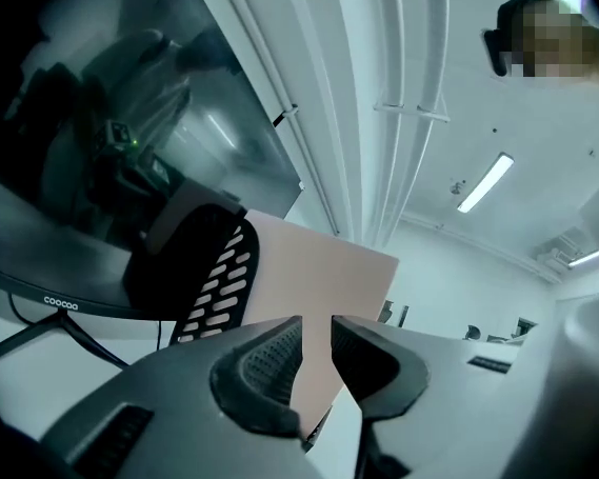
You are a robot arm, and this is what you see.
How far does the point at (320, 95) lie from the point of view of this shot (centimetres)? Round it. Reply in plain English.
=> The point at (320, 95) is at a depth of 62 centimetres.
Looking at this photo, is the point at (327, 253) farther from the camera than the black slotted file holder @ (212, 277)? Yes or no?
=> no
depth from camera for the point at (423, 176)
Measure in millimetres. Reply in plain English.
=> The camera sees the point at (423, 176) at a depth of 2054 millimetres.
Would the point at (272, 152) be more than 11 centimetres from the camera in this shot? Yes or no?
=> yes
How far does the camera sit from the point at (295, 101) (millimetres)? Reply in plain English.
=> Relative to the camera, the point at (295, 101) sits at a depth of 705 millimetres.
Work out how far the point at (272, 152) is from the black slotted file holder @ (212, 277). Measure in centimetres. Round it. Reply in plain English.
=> As the crow flies, the point at (272, 152) to the black slotted file holder @ (212, 277) is 23 centimetres.
